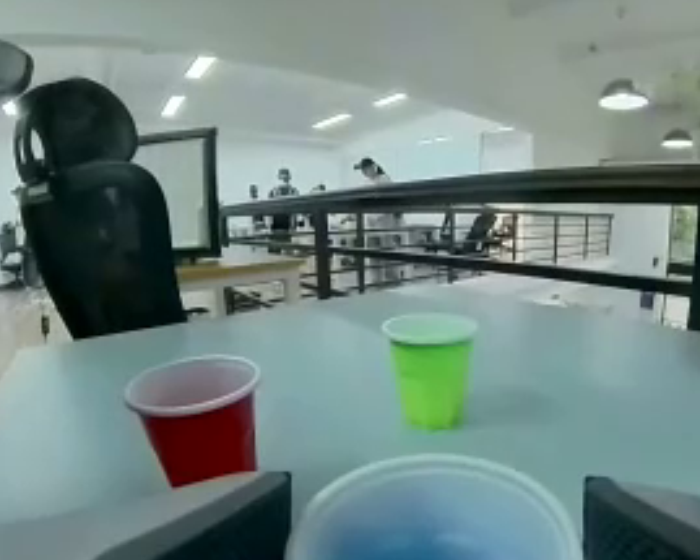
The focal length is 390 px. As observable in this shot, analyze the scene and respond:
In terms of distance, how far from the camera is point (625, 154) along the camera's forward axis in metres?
5.833

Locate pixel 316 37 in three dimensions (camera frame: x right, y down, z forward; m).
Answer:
(-0.367, -2.158, 3.295)

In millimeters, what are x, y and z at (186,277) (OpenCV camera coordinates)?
(-551, -11, 1321)

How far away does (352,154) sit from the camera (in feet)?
21.440

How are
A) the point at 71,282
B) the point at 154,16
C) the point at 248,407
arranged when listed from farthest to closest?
the point at 154,16 > the point at 71,282 > the point at 248,407

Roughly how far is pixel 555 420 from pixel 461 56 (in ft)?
16.173

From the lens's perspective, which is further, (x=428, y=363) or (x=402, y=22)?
(x=402, y=22)

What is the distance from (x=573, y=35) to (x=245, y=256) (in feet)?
17.971

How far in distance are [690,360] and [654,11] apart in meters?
5.548

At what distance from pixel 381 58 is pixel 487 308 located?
3770mm

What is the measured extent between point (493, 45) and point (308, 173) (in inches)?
137.35

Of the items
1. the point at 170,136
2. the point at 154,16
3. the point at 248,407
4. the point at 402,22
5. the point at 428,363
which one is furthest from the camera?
the point at 402,22

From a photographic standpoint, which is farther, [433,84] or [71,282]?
[433,84]

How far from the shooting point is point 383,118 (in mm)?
6366

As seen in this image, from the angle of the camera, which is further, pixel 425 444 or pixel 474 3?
pixel 474 3

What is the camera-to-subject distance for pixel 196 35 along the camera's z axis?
277.8cm

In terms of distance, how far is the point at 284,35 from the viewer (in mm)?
3147

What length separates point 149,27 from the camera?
2.577 m

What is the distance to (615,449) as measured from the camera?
0.231 meters

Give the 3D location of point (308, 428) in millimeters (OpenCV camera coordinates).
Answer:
(-36, 120, 314)

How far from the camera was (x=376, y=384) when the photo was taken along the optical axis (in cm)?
39.4

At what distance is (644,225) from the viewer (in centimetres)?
628.8

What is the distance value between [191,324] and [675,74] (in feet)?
22.009
